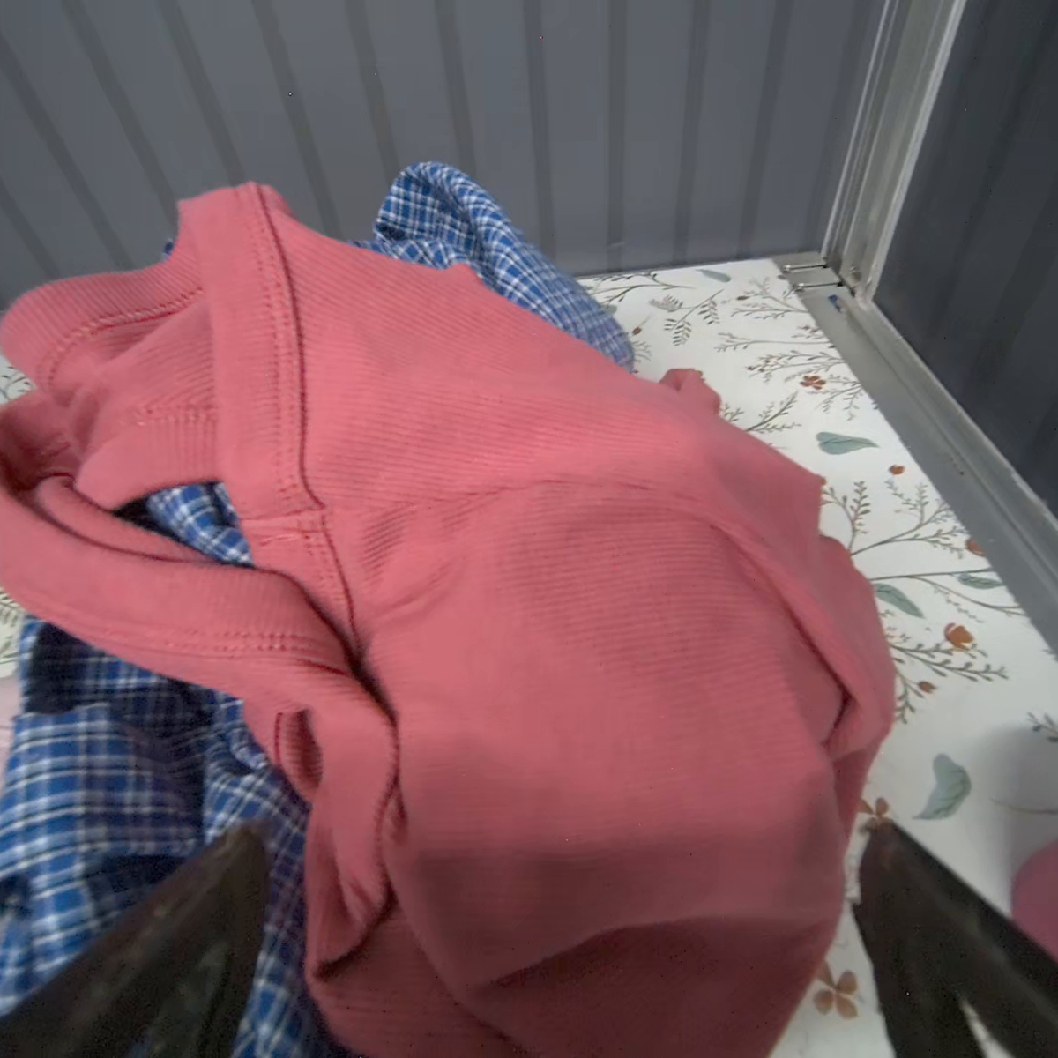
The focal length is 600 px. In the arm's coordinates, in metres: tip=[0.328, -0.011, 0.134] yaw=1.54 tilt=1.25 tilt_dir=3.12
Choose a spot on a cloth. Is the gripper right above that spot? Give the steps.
Cloth: at (547, 637)
Where the gripper would land: (569, 919)
Error right in the picture ≈ -0.003 m
Error up in the picture ≈ 0.039 m
Picture right, in the arm's axes = (cos(yaw), sin(yaw)) = (cos(1.54), sin(1.54)) = (0.031, 1.000)
Picture up, in the arm's axes = (-sin(yaw), cos(yaw)) = (-1.000, 0.031)
Move = error right * picture right + error up * picture up = -0.003 * (0.031, 1.000) + 0.039 * (-1.000, 0.031) = (-0.039, -0.002) m
Target = tip + move = (0.328, -0.011) + (-0.039, -0.002) = (0.289, -0.013) m
Distance to move = sqrt((-0.039)^2 + (-0.002)^2) = 0.039 m
Lined up (within 0.02 m)? 0.039 >= 0.02, so no
